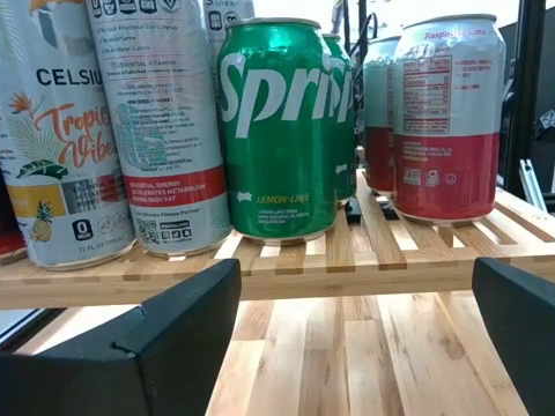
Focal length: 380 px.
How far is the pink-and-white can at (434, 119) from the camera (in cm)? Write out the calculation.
Real size ≈ 6.2 cm
Opposite edges: (394, 119), (500, 119)
Size in the image = 500 - 394 = 106 px
Depth = focal length · real size / size in the image = 380 · 6.2 / 106 = 22.2 cm
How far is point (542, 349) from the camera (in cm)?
7.8
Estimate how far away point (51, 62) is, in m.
0.176
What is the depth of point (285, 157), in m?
0.202
